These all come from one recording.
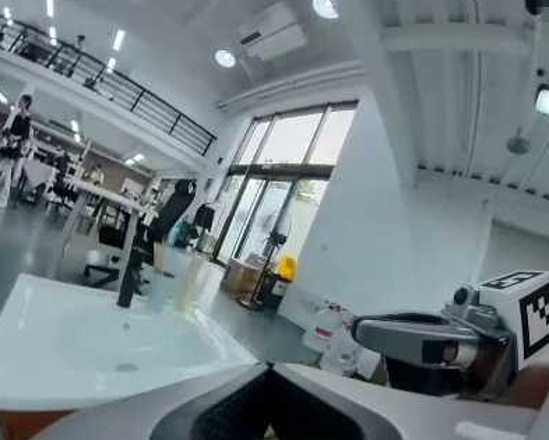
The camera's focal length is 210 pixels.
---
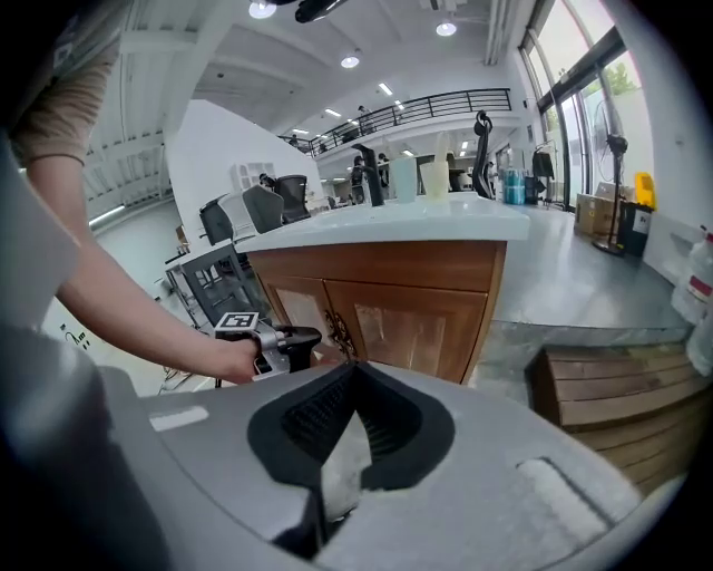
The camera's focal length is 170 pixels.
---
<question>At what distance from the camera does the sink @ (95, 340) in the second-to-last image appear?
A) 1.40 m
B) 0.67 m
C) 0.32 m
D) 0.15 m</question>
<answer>C)</answer>
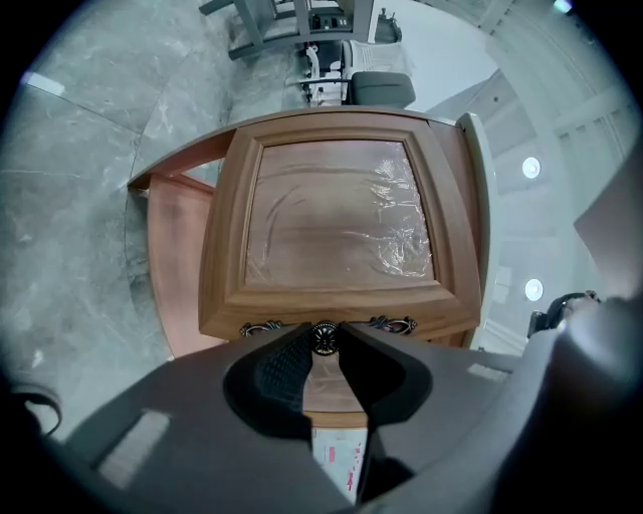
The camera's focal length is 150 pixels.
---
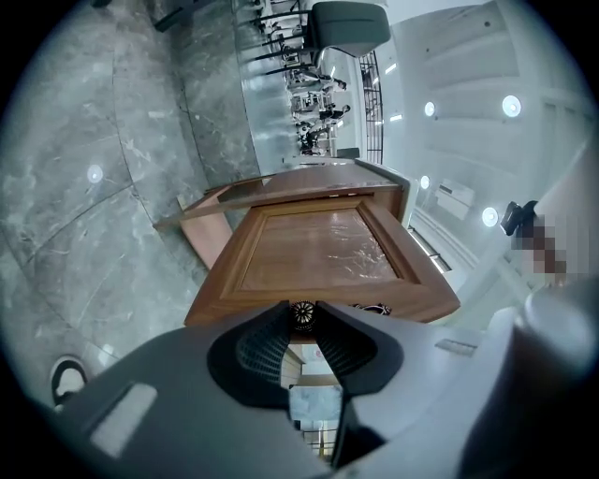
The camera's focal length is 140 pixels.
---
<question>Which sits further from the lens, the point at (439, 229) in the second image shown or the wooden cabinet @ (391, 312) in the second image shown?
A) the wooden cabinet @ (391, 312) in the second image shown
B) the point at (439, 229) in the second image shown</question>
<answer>A)</answer>
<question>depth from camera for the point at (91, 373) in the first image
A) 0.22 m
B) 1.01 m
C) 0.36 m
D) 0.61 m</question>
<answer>A)</answer>
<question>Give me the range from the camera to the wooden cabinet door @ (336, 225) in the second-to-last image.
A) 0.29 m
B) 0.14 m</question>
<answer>B)</answer>
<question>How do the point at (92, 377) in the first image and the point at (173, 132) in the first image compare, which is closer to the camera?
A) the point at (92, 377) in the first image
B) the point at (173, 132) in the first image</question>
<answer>A)</answer>
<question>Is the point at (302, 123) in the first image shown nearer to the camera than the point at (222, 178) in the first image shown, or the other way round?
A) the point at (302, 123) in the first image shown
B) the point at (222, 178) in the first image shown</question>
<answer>A)</answer>
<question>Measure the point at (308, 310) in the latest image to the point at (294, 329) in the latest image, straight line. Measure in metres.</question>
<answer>0.02 m.</answer>
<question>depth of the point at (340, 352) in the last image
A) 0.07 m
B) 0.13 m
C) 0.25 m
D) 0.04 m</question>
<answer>A)</answer>
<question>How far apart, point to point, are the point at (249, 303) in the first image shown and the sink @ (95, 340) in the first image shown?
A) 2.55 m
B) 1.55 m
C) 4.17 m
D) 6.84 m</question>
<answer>A)</answer>
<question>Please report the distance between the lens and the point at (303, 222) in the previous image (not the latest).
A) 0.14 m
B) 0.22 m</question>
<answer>A)</answer>
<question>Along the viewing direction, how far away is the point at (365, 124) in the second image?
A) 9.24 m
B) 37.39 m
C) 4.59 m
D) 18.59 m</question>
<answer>C)</answer>
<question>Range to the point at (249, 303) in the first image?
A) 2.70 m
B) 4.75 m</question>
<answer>A)</answer>
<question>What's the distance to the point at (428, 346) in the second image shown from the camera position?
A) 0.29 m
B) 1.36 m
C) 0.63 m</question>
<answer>A)</answer>
